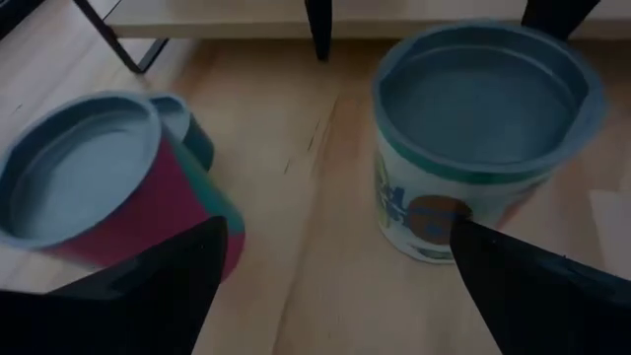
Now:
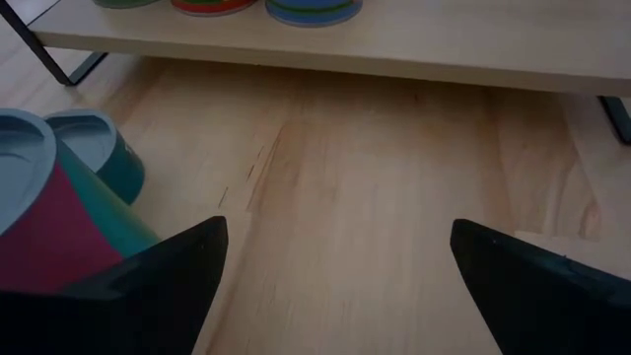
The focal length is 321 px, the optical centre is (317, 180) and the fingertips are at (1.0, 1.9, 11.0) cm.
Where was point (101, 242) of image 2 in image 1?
[196, 203]
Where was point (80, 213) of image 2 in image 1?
[181, 178]
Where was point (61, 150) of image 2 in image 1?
[162, 124]
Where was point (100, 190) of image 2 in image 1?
[191, 159]
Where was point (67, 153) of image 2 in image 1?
[166, 126]
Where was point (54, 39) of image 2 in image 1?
[125, 31]
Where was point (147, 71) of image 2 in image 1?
[204, 55]
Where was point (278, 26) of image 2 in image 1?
out of view
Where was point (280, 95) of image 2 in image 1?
[331, 68]
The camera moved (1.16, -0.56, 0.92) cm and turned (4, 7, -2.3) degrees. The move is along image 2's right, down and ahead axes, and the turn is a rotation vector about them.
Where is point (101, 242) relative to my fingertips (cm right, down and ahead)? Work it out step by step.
Same point in image 1: (196, 203)
Lens distortion: small
Corrected for the turn = (196, 203) rotated by (-4, -7, 2.3) degrees = (146, 222)
Shift in x = 146 - 101 = 45 px
Pixels from centre = 146 - 317 = -171 px
Depth = (focal length · move right - pixels from centre · move ahead) / shift = (321 · 1.16 - (-171) · 0.92) / 45 = (372.36 - (-157.32)) / 45 = 529.68 / 45 = 11.8 cm
Right of the camera ≈ -8.1 cm
Down from the camera ≈ 2.3 cm
From the fingertips = (right, down, depth) - fingertips = (-8.1, 2.3, 11.8) - (1.0, 1.9, 11.0) = (-9.1, 0.4, 0.8) cm
Between the fingers? no
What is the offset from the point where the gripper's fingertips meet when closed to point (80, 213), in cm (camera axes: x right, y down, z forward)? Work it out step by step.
Same point in image 1: (181, 178)
Lens distortion: small
Corrected for the turn = (181, 178) rotated by (-4, -7, 2.3) degrees = (131, 194)
Shift in x = 131 - 80 = 51 px
Pixels from centre = 131 - 317 = -186 px
Depth = (focal length · move right - pixels from centre · move ahead) / shift = (321 · 1.16 - (-186) · 0.92) / 51 = (372.36 - (-171.12)) / 51 = 543.48 / 51 = 10.7 cm
Right of the camera ≈ -8.1 cm
Down from the camera ≈ 1.1 cm
From the fingertips = (right, down, depth) - fingertips = (-8.1, 1.1, 10.7) - (1.0, 1.9, 11.0) = (-9.1, -0.8, -0.3) cm
Between the fingers? no
